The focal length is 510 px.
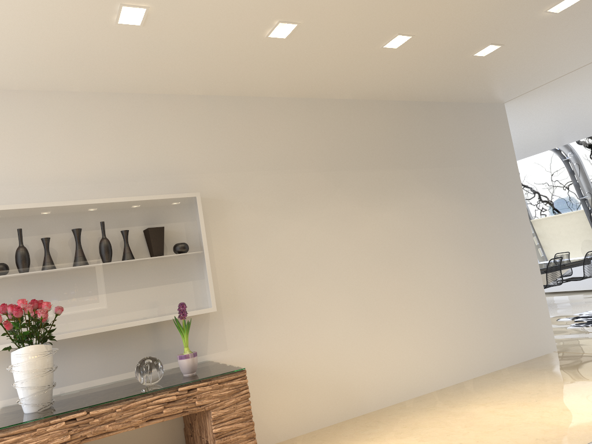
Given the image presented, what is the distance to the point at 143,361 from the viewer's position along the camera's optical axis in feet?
10.4

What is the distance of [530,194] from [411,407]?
8907mm

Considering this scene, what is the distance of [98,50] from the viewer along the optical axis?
130 inches

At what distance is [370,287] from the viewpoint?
15.6ft

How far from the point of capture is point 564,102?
255 inches

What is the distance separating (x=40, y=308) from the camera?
3.11 m

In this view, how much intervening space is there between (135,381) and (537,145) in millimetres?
8235

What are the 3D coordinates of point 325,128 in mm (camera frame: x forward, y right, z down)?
(4822, 275, -884)

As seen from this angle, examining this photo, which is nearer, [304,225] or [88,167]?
[88,167]

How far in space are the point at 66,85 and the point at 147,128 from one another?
640 mm

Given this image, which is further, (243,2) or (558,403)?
(558,403)

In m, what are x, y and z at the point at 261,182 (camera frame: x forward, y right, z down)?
(4.42, -0.30, -0.34)

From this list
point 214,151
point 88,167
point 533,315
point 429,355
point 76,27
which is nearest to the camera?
point 76,27

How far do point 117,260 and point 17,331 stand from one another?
0.83 m

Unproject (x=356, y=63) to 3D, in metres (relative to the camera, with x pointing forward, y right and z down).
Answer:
(4.17, 0.49, -1.29)

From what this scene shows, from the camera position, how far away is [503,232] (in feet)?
18.6

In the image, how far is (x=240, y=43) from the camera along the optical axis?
3.50 m

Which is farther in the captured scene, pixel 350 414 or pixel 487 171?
pixel 487 171

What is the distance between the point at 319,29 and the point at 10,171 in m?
2.34

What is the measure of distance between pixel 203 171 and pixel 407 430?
101 inches

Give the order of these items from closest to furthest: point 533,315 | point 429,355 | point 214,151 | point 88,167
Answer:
point 88,167 < point 214,151 < point 429,355 < point 533,315

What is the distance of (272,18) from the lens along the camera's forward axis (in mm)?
3244

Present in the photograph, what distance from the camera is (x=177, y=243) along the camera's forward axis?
3823 millimetres
